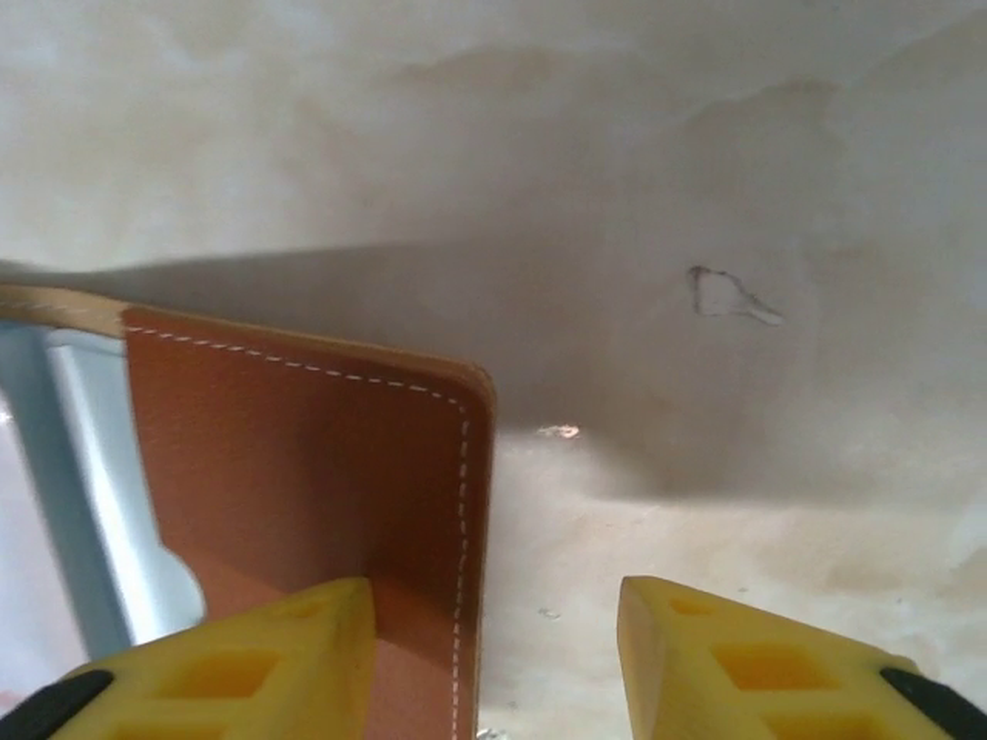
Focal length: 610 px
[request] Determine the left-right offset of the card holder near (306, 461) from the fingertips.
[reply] Left by 2.8 cm
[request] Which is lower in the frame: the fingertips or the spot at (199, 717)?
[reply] The spot at (199, 717)
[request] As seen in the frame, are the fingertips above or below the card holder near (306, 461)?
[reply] Below
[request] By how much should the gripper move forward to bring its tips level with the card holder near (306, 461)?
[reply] 0.5 cm
